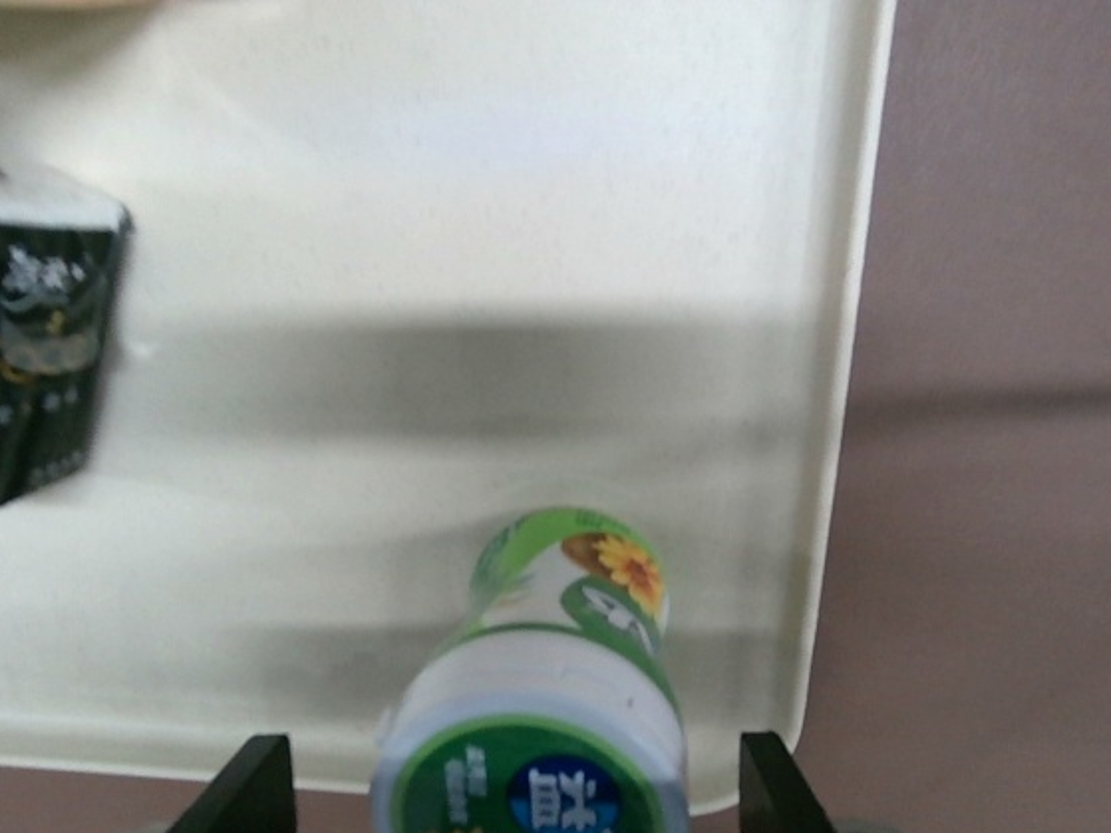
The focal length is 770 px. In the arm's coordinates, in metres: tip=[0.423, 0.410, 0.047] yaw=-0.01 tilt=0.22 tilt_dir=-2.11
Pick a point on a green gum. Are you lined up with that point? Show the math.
Green gum: at (533, 778)
Going straight down, the gripper lands at: (523, 741)
Error right in the image ≈ 0.008 m
Error up in the image ≈ 0.015 m (as if seen from straight overhead; perspective puts the point's pixel below the landing spot)
Image right, in the arm's axes = (cos(yaw), sin(yaw)) = (cos(-0.01), sin(-0.01)) = (1.000, -0.010)
Image up, in the arm's axes = (-sin(yaw), cos(yaw)) = (0.010, 1.000)
Move = error right · image right + error up · image up = 0.008 · (1.000, -0.010) + 0.015 · (0.010, 1.000) = (0.008, 0.015) m
Goal = tip + move = (0.423, 0.410) + (0.008, 0.015) = (0.431, 0.425) m
Distance to move = √(0.008² + 0.015²) = 0.017 m
Lined up (within 0.02 m)? 0.017 < 0.02, so yes
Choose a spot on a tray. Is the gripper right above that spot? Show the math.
Tray: at (424, 239)
Going straight down, the gripper lands at: (523, 741)
Error right in the image ≈ -0.029 m
Error up in the image ≈ 0.097 m
Image right, in the arm's axes = (cos(yaw), sin(yaw)) = (cos(-0.01), sin(-0.01)) = (1.000, -0.010)
Image up, in the arm's axes = (-sin(yaw), cos(yaw)) = (0.010, 1.000)
Move = error right · image right + error up · image up = -0.029 · (1.000, -0.010) + 0.097 · (0.010, 1.000) = (-0.028, 0.097) m
Goal = tip + move = (0.423, 0.410) + (-0.028, 0.097) = (0.395, 0.507) m
Distance to move = √((-0.028)² + 0.097²) = 0.101 m
Lined up (within 0.02 m)? 0.101 ≥ 0.02, so no
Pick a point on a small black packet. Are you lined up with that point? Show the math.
Small black packet: at (14, 338)
Going straight down, the gripper lands at: (523, 741)
Error right in the image ≈ -0.106 m
Error up in the image ≈ 0.080 m
Image right, in the arm's axes = (cos(yaw), sin(yaw)) = (cos(-0.01), sin(-0.01)) = (1.000, -0.010)
Image up, in the arm's axes = (-sin(yaw), cos(yaw)) = (0.010, 1.000)
Move = error right · image right + error up · image up = -0.106 · (1.000, -0.010) + 0.080 · (0.010, 1.000) = (-0.105, 0.081) m
Goal = tip + move = (0.423, 0.410) + (-0.105, 0.081) = (0.318, 0.491) m
Distance to move = √((-0.105)² + 0.081²) = 0.133 m
Lined up (within 0.02 m)? 0.133 ≥ 0.02, so no
